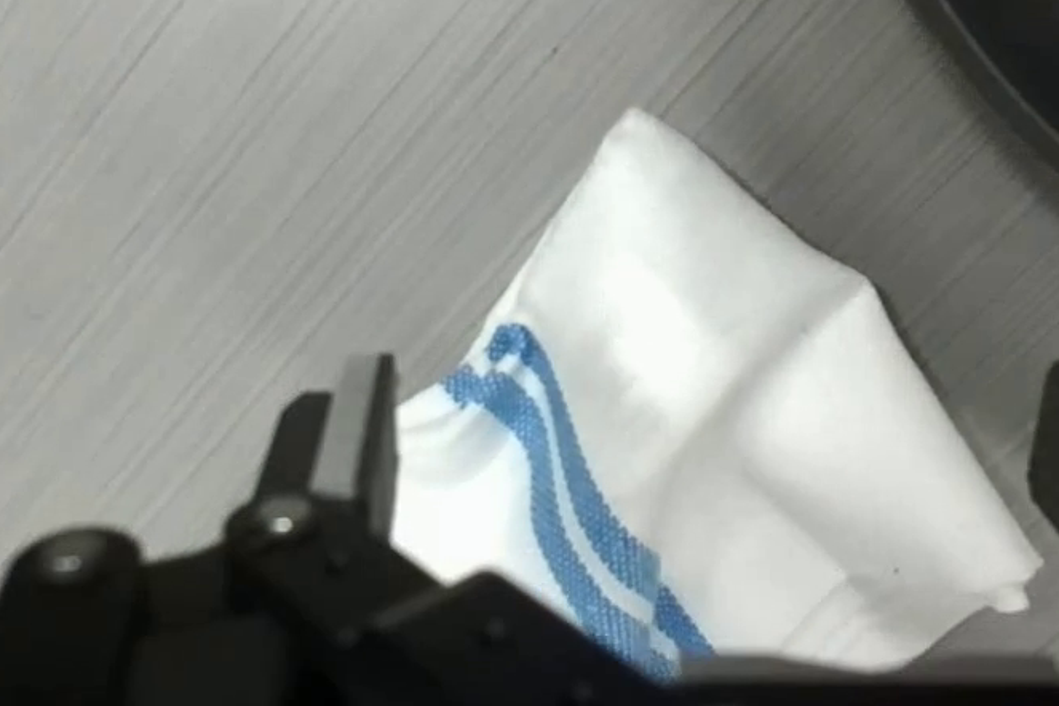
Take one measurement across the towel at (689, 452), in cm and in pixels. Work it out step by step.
Real span ≈ 13.9 cm
Opposite edges: (494, 306), (939, 640)
Apparent span = √((939 − 494)² + (640 − 306)²) = 556 px
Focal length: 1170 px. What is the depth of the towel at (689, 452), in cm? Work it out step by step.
Distance = focal length × real span ÷ apparent span = 1170 × 13.9 ÷ 556 = 29.2 cm
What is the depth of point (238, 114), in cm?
28.8
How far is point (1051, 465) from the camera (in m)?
0.158
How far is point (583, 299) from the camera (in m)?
0.276
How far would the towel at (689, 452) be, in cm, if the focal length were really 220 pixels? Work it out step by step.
Distance = focal length × real span ÷ apparent span = 220 × 13.9 ÷ 556 = 5.5 cm
